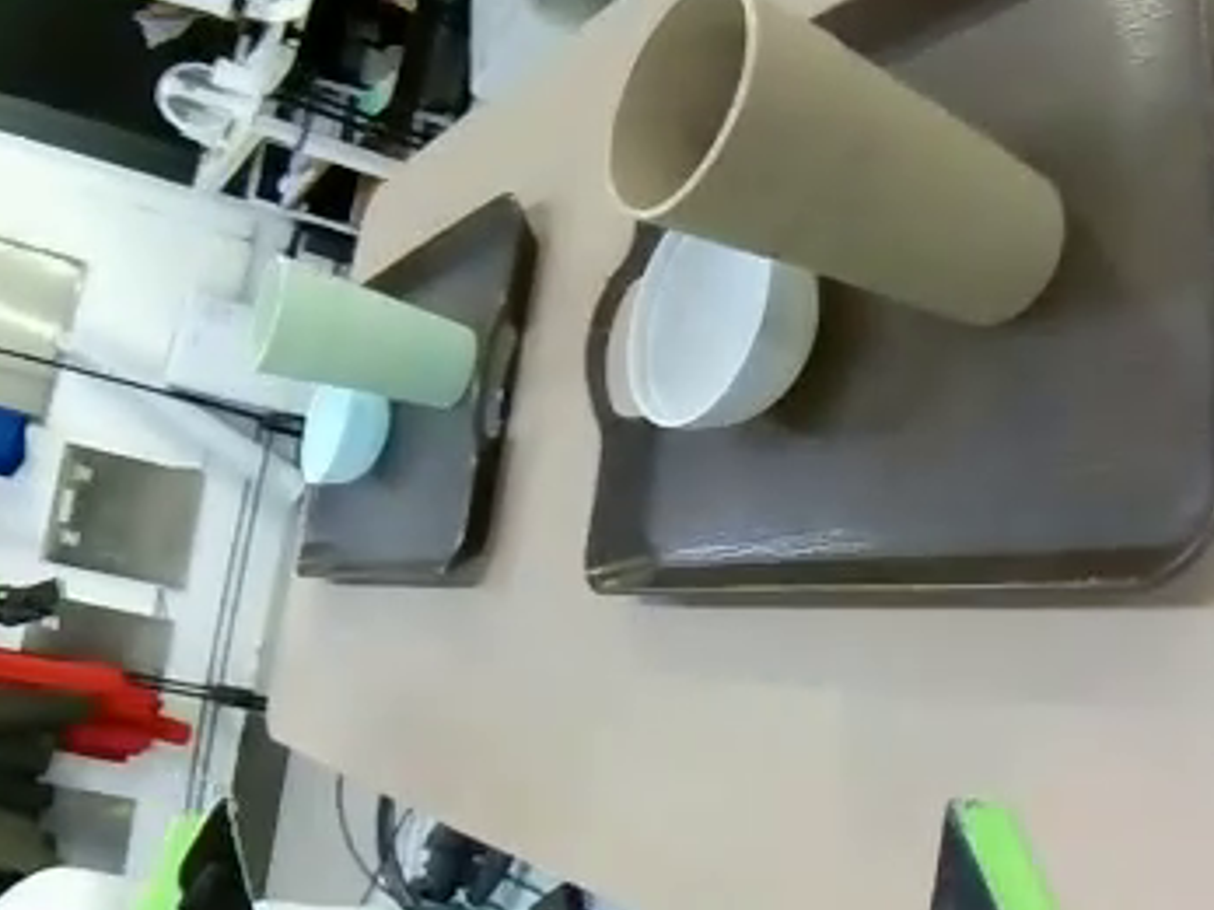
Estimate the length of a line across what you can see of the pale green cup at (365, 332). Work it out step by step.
Physical span ≈ 6.8 cm
Edges: (355, 385), (374, 292)
Span in the image = √((374 − 355)² + (385 − 292)²) = 95 px
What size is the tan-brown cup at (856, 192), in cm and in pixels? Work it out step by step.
Physical span ≈ 17.3 cm
Edges: (630, 69), (1041, 293)
Span in the image = √((1041 − 630)² + (293 − 69)²) = 468 px
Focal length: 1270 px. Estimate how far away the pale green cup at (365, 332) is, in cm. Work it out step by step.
Distance = focal length × physical span ÷ span in the image = 1270 × 6.8 ÷ 95 = 90.9 cm
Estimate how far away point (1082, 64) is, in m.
0.456
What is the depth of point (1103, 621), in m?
0.405
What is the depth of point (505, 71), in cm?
282.5
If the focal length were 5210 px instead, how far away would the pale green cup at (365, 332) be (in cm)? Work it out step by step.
Distance = focal length × physical span ÷ span in the image = 5210 × 6.8 ÷ 95 = 372.9 cm
